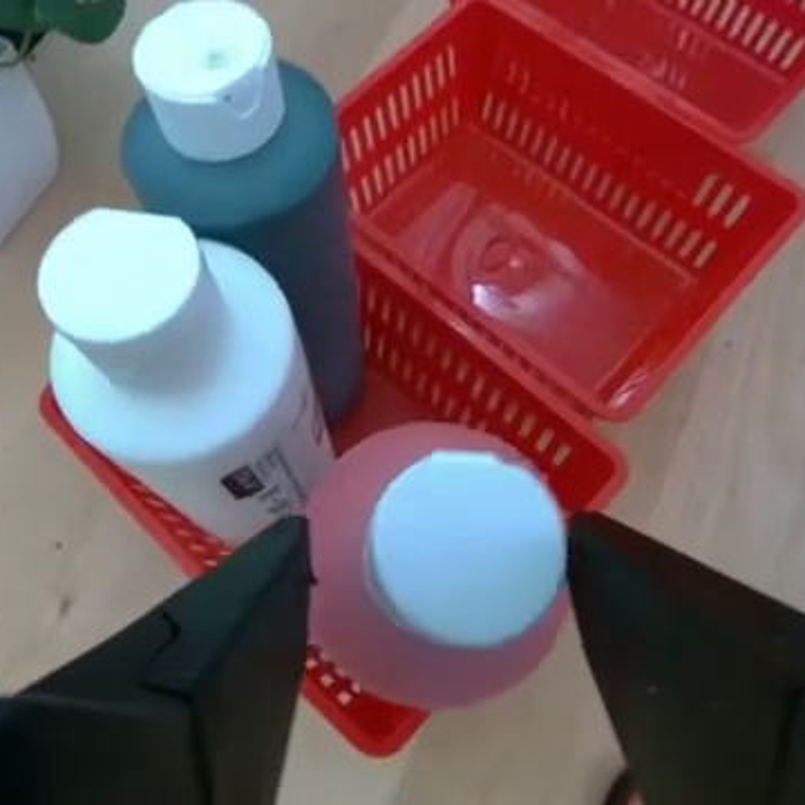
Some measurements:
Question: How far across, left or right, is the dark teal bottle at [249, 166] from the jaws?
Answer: 3.5 cm to the left

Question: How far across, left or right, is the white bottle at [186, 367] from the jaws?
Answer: 4.2 cm to the left

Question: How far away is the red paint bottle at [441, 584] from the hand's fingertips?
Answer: Approximately 1.2 cm

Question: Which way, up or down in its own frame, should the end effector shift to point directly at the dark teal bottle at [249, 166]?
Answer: Up

